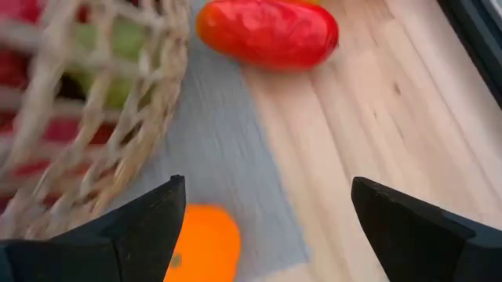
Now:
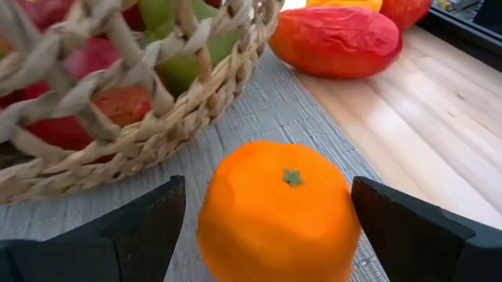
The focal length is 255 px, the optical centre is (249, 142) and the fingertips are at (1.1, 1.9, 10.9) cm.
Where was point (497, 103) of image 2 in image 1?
[433, 98]
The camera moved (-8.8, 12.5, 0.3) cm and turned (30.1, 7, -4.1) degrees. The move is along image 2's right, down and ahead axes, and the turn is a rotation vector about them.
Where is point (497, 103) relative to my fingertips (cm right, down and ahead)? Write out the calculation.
Same point in image 1: (433, 98)
Lens distortion: small
With the camera's turn undone = (433, 98) rotated by (-30.1, -7, 4.1) degrees = (396, 247)
Parallax in y = 247 - 103 = 144 px
Pixels from centre = 247 - 142 = 105 px
Depth = (focal length * move down - pixels from centre * move ahead) / parallax = (255 * 12.5 - 105 * 0.3) / 144 = (3187.5 - 31.5) / 144 = 3156 / 144 = 21.9 cm
Right of the camera ≈ 21.6 cm
Down from the camera ≈ -3.5 cm
From the fingertips = (right, down, depth) - fingertips = (21.6, -3.5, 21.9) - (1.1, 1.9, 10.9) = (20.5, -5.4, 11.0) cm
Would the fingertips close on that exact spot? no
